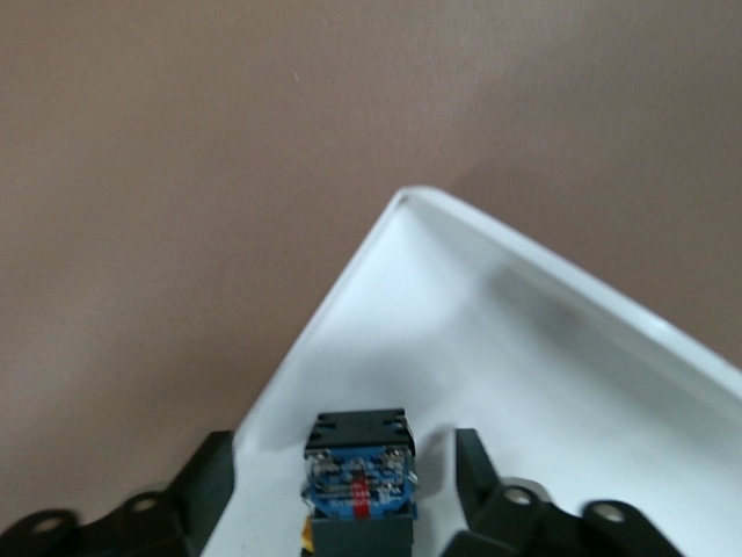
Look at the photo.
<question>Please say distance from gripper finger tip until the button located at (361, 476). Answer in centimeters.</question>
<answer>1.6 cm.</answer>
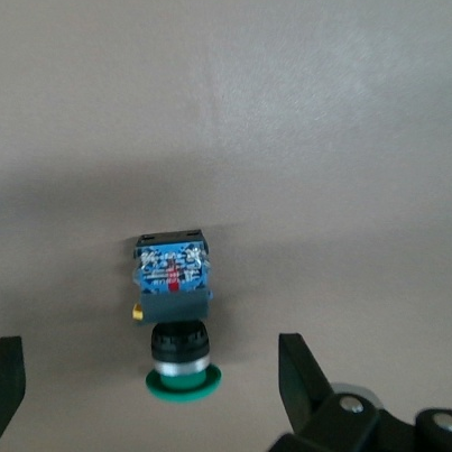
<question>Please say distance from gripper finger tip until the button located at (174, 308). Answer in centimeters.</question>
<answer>4.6 cm.</answer>
